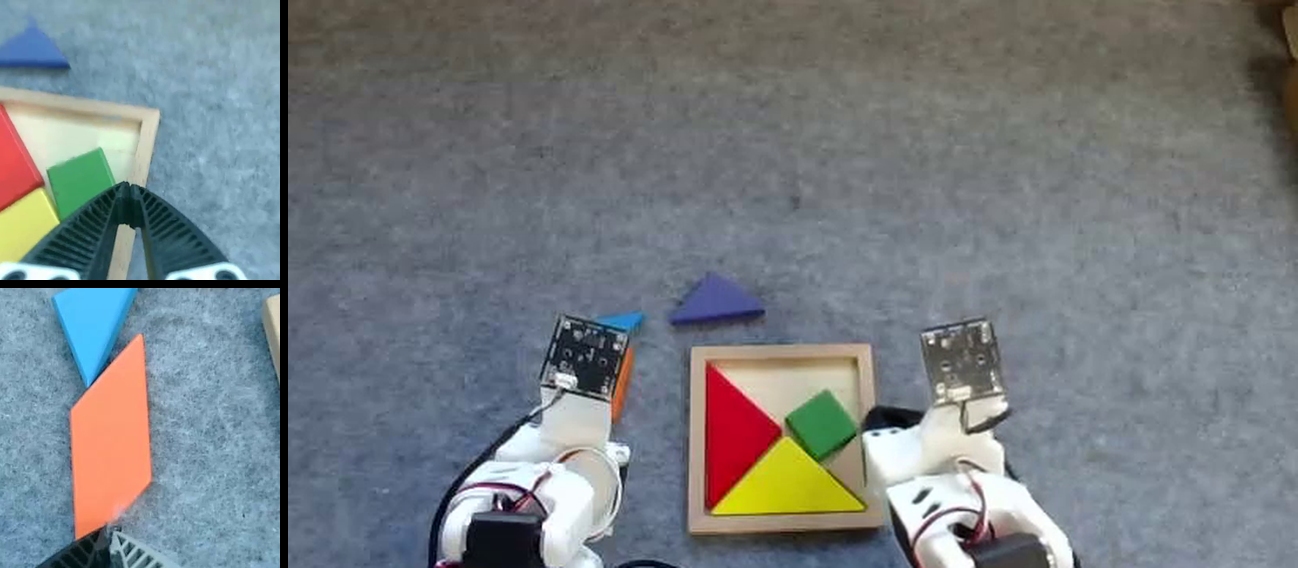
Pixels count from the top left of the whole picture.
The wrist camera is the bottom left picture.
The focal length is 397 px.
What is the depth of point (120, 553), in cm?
10.9
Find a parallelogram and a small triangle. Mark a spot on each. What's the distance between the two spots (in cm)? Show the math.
Parallelogram: pixel (109, 438), depth: about 12.4 cm
Small triangle: pixel (97, 313), depth: about 12.9 cm
Difference across the image: about 4.1 cm
Depth difference = 12.9 - 12.4 = 0.5 cm
Total distance = sqrt(difference across the image^2 + depth difference^2) = sqrt(4.1^2 + 0.5^2) = 4.1 cm
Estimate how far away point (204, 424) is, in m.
0.130
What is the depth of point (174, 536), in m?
0.129
